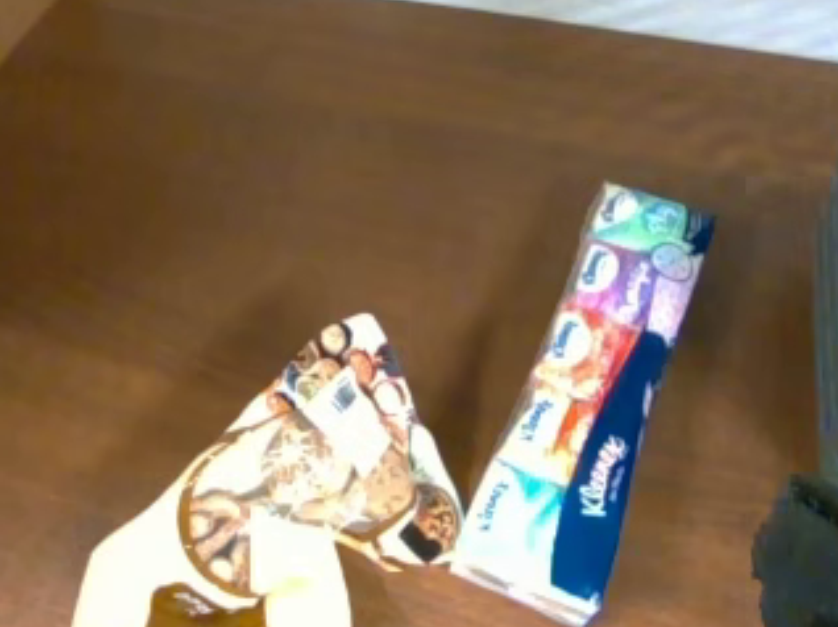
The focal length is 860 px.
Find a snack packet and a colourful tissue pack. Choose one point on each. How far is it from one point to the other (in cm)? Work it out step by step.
Snack packet: at (214, 594), depth ≈ 43.6 cm
Colourful tissue pack: at (544, 522), depth ≈ 42.6 cm
Gap across the image ≈ 17.0 cm
Depth gap = 43.6 - 42.6 = 1.0 cm
Total distance = √(gap across the image² + depth gap²) = √(17.0² + 1.0²) = 17.0 cm
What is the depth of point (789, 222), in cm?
59.6
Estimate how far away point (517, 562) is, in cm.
42.0
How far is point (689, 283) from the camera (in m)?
0.51
